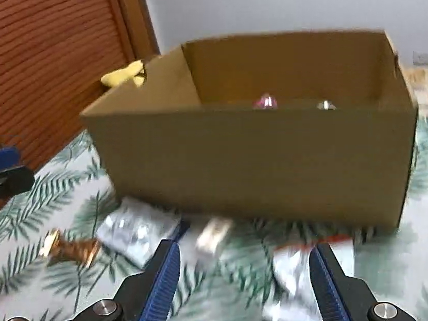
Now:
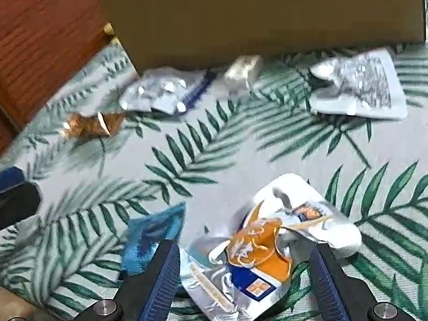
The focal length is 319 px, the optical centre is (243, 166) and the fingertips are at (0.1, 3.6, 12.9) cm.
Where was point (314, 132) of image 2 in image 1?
out of view
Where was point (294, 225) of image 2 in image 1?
out of view
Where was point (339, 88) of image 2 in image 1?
[294, 297]
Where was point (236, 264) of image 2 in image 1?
out of view
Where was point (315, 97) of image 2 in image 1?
[271, 297]
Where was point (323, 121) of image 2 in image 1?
out of view
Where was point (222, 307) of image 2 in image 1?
out of view
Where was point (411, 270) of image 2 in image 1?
out of view
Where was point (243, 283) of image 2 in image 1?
out of view
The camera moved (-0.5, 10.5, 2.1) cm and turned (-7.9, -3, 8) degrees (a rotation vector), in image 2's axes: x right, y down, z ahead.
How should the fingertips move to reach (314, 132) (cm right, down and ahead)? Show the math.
Match in image 1: out of view, so can't triangulate
Depth ≈ 19.2 cm
Right of the camera = (x − centre x) × depth / focal length = (314 − 243) × 19.2 / 319 = 4.3 cm
Down from the camera = (y − centre y) × depth / focal length = (132 − 166) × 19.2 / 319 = -2.0 cm
From the fingertips = (right, down, depth) − fingertips = (4.3, -2.0, 19.2) − (0.1, 3.6, 12.9) = (4.2, -5.6, 6.3) cm
If I closed now, would that point be between the fingertips? no
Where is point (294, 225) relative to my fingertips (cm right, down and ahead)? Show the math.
Match in image 1: out of view, so can't triangulate
Depth ≈ 13.4 cm
Right of the camera = (x − centre x) × depth / focal length = (294 − 243) × 13.4 / 319 = 2.1 cm
Down from the camera = (y − centre y) × depth / focal length = (225 − 166) × 13.4 / 319 = 2.5 cm
From the fingertips = (right, down, depth) − fingertips = (2.1, 2.5, 13.4) − (0.1, 3.6, 12.9) = (2.0, -1.1, 0.5) cm
If I closed now, would that point be between the fingertips? maybe
